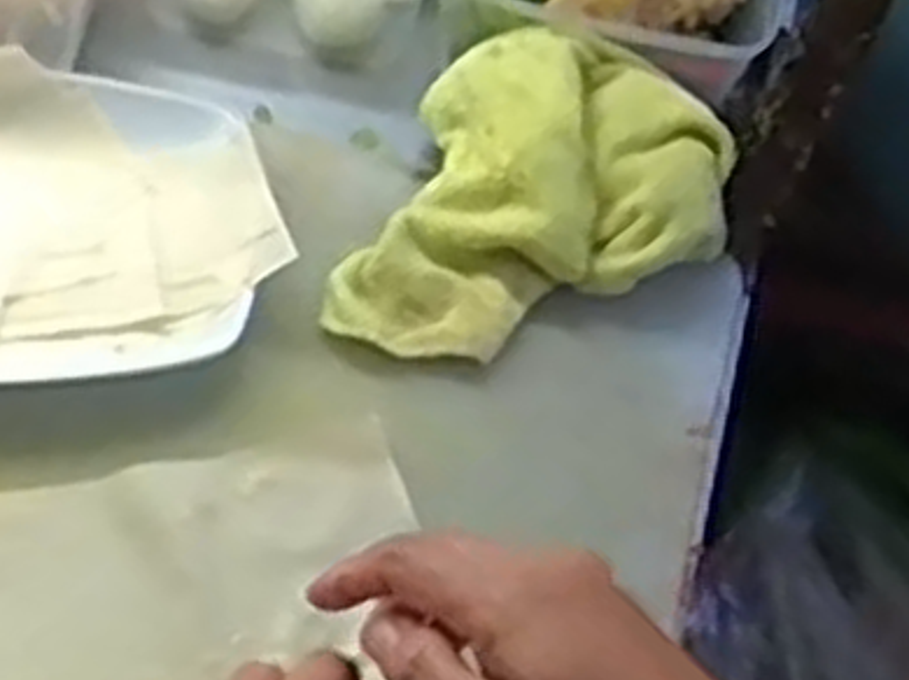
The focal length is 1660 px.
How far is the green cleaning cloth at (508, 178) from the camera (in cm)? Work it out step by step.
Edges: (351, 254), (720, 251)
True span ≈ 15.2 cm
Apparent span = √((720 - 351)² + (254 - 251)²) = 369 px
Depth = focal length × true span / apparent span = 1660 × 15.2 / 369 = 68.4 cm
